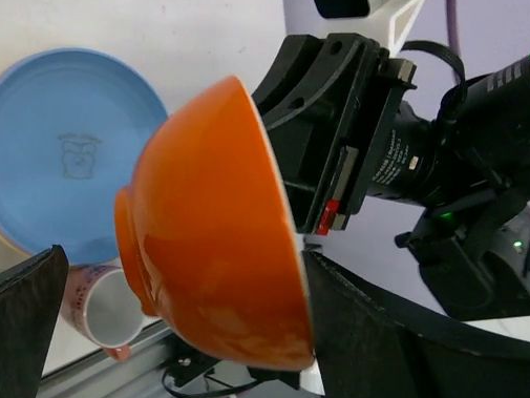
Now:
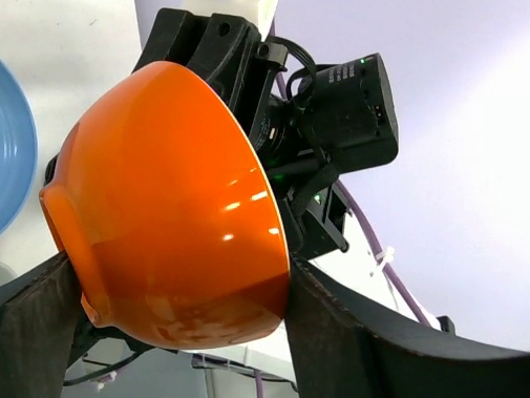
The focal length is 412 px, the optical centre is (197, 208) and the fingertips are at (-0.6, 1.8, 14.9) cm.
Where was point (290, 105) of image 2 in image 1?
[438, 124]
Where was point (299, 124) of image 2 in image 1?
[456, 145]
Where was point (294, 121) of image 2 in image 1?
[447, 140]
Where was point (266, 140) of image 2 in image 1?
[403, 170]
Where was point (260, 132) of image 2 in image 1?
[387, 159]
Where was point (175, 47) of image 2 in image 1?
[292, 70]
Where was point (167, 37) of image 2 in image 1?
[286, 61]
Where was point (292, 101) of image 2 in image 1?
[439, 117]
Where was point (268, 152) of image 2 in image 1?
[410, 186]
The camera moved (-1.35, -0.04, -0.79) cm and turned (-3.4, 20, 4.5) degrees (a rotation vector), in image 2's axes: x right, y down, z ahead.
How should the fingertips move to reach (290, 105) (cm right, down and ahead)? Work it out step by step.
In image 1: (438, 124)
Lens distortion: too large to triangulate
Depth by eye ~ 27.6 cm
Right of the camera = (x - centre x) * depth / focal length = (290 - 197) * 27.6 / 412 = 6.2 cm
Down from the camera = (y - centre y) * depth / focal length = (105 - 208) * 27.6 / 412 = -6.9 cm
From the fingertips = (right, down, depth) - fingertips = (6.2, -6.9, 27.6) - (-0.6, 1.8, 14.9) = (6.8, -8.7, 12.7) cm
Between the fingers? no
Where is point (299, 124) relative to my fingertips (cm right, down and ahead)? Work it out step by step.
In image 1: (456, 145)
Lens distortion: small, but there's too little parallax to triangulate reliably
Depth by eye ~ 27.6 cm
Right of the camera = (x - centre x) * depth / focal length = (299 - 197) * 27.6 / 412 = 6.8 cm
Down from the camera = (y - centre y) * depth / focal length = (124 - 208) * 27.6 / 412 = -5.6 cm
From the fingertips = (right, down, depth) - fingertips = (6.8, -5.6, 27.6) - (-0.6, 1.8, 14.9) = (7.4, -7.4, 12.7) cm
Between the fingers? no
